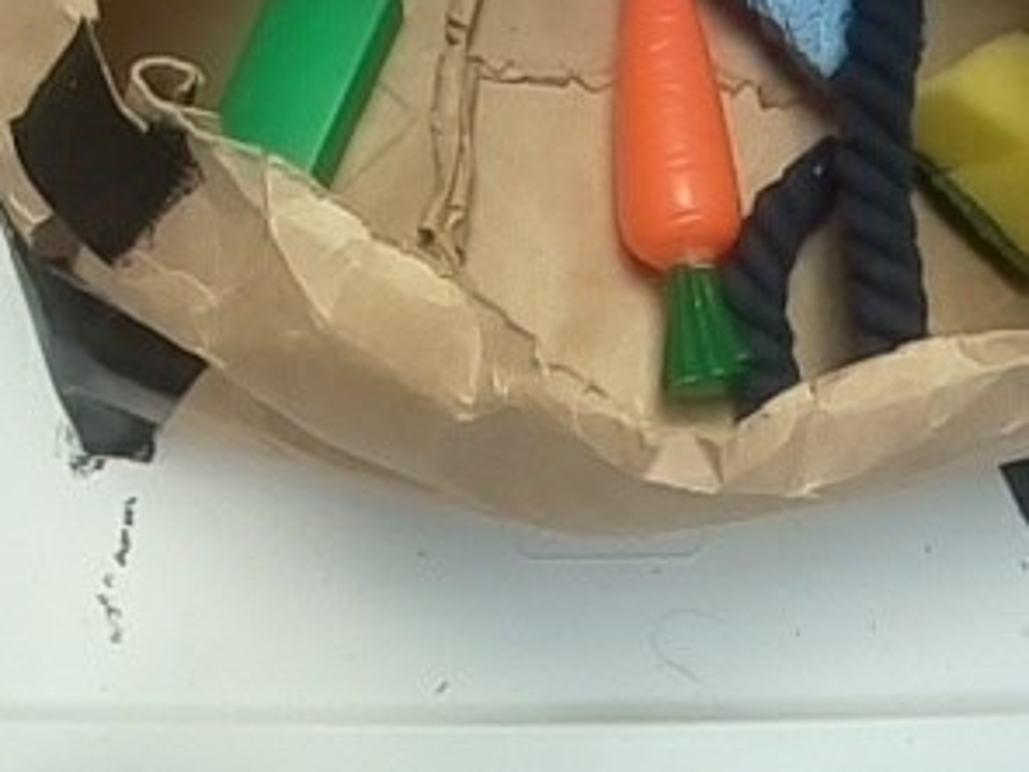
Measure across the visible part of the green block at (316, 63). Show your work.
True size ≈ 3.3 cm
Edges: (248, 32), (372, 88)
Size in the image = sqrt((372 - 248)^2 + (88 - 32)^2) = 136 px
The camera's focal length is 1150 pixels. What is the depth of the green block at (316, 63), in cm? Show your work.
Depth = focal length * true size / size in the image = 1150 * 3.3 / 136 = 27.9 cm
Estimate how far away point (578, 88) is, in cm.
29.5
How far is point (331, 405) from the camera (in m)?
0.181
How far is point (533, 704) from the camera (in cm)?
28.5
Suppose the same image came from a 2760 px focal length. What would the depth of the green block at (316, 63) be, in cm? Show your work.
Depth = focal length * true size / size in the image = 2760 * 3.3 / 136 = 67.0 cm
